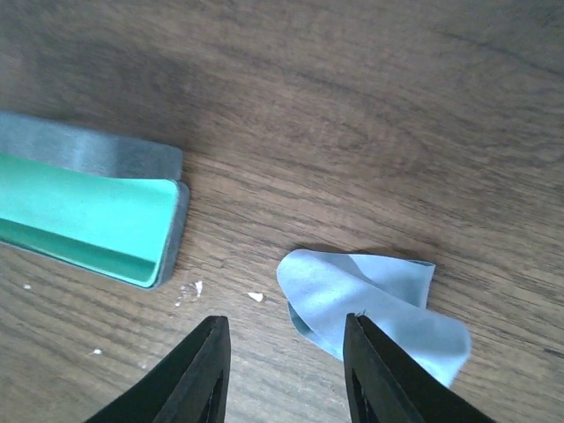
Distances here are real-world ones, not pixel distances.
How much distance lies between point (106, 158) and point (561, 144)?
21.4 cm

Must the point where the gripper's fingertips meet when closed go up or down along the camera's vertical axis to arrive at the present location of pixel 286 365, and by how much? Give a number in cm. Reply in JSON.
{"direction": "down", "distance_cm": 5.5}

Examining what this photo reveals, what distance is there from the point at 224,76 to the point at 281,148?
5.8 cm

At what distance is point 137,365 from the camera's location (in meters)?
0.219

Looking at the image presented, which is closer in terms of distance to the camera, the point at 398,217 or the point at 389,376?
the point at 389,376

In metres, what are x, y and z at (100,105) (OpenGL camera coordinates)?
(-0.119, 0.070, -0.226)

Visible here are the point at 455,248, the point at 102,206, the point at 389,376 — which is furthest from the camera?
the point at 102,206

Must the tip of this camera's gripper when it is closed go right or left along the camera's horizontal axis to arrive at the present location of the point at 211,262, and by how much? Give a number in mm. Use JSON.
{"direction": "left", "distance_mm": 43}

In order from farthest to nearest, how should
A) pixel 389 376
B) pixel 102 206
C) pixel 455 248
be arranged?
pixel 102 206 → pixel 455 248 → pixel 389 376

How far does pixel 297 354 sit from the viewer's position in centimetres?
19.9

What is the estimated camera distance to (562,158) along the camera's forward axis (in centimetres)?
17.2

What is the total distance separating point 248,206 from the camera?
20.5cm

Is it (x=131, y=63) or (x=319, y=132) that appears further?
(x=131, y=63)

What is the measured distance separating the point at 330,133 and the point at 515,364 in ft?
0.512

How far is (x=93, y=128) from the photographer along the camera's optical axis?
0.226 m

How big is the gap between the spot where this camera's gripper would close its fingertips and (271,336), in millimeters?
114

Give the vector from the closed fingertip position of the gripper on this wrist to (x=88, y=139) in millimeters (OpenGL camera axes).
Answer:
(-76, 62, -37)

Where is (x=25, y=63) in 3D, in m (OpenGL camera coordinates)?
(-0.178, 0.103, -0.238)

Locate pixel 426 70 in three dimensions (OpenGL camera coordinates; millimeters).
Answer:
(80, 77, -185)

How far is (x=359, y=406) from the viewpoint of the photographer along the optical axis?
0.082m

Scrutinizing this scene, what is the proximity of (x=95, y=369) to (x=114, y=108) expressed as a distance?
172 mm

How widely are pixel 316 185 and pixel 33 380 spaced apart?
0.235m

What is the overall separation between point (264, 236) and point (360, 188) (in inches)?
2.43

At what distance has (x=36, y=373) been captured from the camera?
23.4 cm

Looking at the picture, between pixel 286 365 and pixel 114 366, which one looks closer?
pixel 286 365

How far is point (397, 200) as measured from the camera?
18.8 cm

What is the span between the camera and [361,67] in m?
0.192
